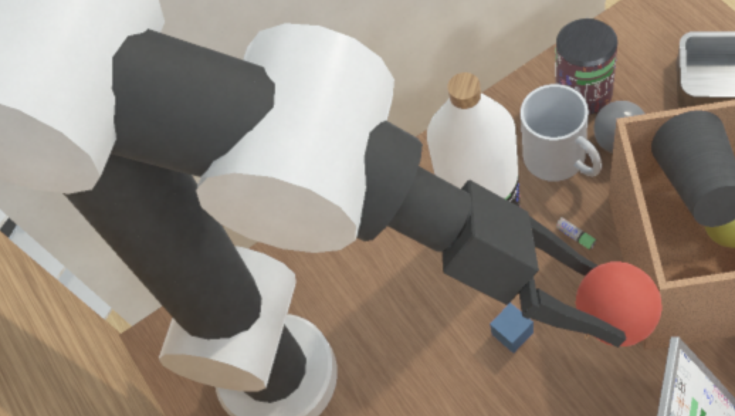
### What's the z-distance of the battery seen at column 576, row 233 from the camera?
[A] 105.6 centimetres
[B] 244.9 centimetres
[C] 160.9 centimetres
[A]

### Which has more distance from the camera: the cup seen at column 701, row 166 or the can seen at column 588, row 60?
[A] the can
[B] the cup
[A]

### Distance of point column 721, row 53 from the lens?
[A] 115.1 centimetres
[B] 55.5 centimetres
[A]

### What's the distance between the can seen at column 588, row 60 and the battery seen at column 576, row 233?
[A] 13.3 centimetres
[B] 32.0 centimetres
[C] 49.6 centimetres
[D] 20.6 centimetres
[D]

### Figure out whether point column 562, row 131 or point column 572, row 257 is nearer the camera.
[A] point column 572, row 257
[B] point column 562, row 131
[A]

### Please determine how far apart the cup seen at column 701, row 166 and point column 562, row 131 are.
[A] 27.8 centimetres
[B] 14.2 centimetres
[A]

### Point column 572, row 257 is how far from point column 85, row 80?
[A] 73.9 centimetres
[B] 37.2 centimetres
[B]

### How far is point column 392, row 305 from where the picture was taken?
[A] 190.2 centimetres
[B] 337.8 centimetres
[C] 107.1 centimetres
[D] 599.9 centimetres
[C]

